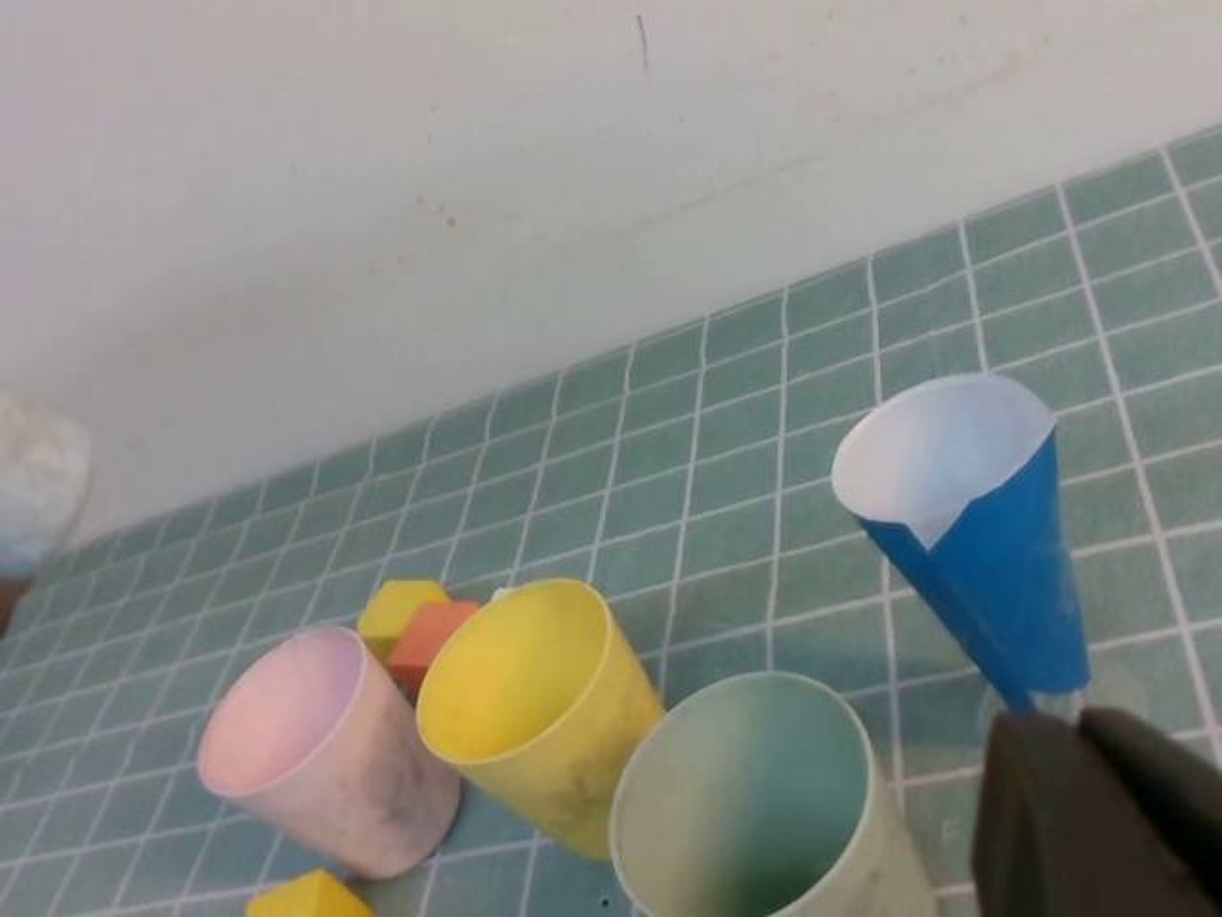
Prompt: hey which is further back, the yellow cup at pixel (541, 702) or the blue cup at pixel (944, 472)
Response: The yellow cup

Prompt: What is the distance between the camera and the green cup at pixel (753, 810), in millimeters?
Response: 367 millimeters

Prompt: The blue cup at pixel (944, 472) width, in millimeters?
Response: 46 millimeters

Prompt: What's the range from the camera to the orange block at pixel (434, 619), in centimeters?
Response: 53.1 centimeters

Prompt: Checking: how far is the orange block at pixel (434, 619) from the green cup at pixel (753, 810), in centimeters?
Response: 21.0 centimeters

